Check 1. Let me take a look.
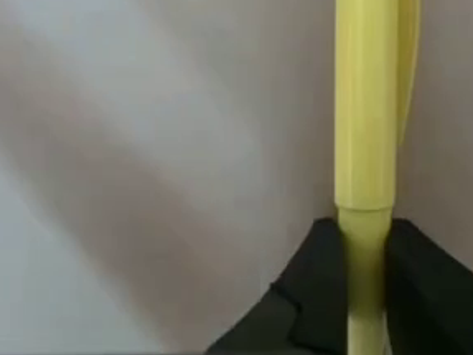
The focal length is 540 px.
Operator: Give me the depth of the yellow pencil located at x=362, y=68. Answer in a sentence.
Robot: The camera sees the yellow pencil located at x=362, y=68 at a depth of 9.6 cm.
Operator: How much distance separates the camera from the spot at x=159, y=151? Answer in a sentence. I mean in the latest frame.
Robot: The spot at x=159, y=151 has a depth from the camera of 12.3 cm.
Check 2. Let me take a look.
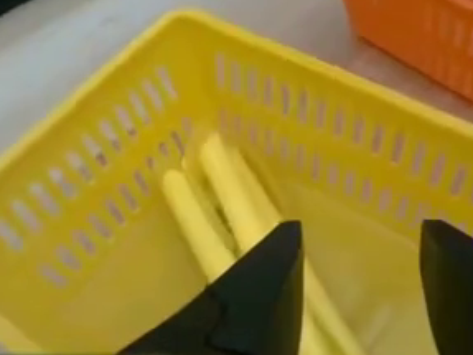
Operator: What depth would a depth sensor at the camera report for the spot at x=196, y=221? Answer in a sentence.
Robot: Measured from the camera, the spot at x=196, y=221 is 18.8 cm away.
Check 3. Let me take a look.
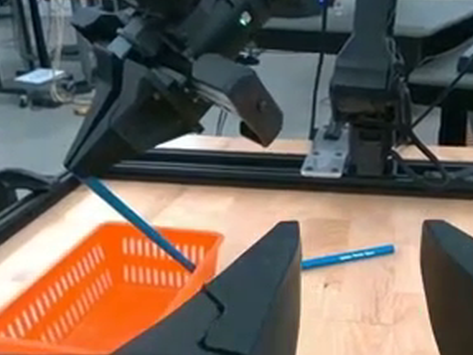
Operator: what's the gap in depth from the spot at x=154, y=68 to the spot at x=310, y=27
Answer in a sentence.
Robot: Measured from the camera, the spot at x=310, y=27 sits behind the spot at x=154, y=68 by 66.9 cm.
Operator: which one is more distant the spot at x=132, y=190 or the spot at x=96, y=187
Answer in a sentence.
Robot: Comparing the spot at x=132, y=190 with the spot at x=96, y=187, the object at greater depth is the spot at x=132, y=190.
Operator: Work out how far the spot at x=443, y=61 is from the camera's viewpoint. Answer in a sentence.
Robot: Measured from the camera, the spot at x=443, y=61 is 97.0 cm away.
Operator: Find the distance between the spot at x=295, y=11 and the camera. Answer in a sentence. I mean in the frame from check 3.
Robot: The spot at x=295, y=11 has a depth from the camera of 37.3 cm.
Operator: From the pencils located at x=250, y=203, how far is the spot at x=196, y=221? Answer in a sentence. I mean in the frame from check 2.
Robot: As the crow flies, the pencils located at x=250, y=203 to the spot at x=196, y=221 is 1.9 cm.
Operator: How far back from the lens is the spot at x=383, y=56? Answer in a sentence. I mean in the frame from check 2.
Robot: The distance from the camera to the spot at x=383, y=56 is 24.2 cm.
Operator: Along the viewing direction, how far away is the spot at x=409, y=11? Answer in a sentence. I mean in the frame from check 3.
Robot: The spot at x=409, y=11 lies at roughly 111.9 cm from the camera.
